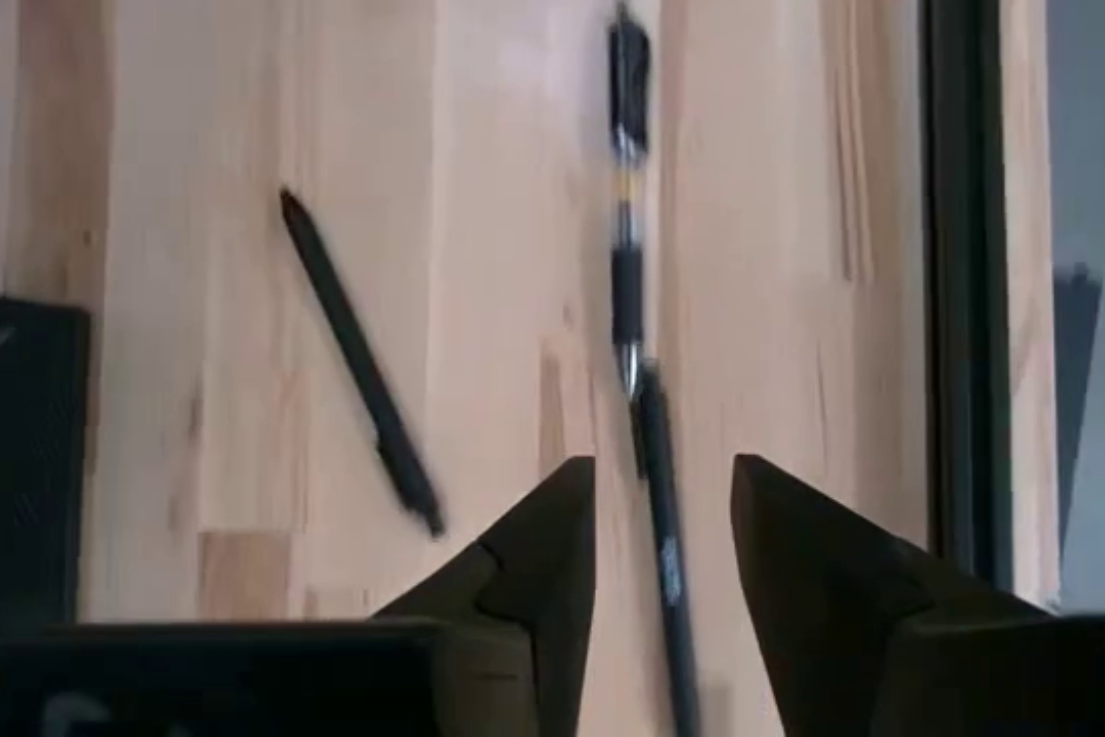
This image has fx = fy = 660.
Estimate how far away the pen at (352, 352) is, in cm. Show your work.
Actual size ≈ 14.6 cm
Edge pixels: (280, 190), (434, 534)
Size in pixels = √((434 - 280)² + (534 - 190)²) = 377 px
Distance from the camera = focal length × actual size / size in pixels = 660 × 14.6 / 377 = 25.6 cm
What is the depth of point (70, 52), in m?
0.268
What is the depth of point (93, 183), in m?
0.265
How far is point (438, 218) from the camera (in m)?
0.252
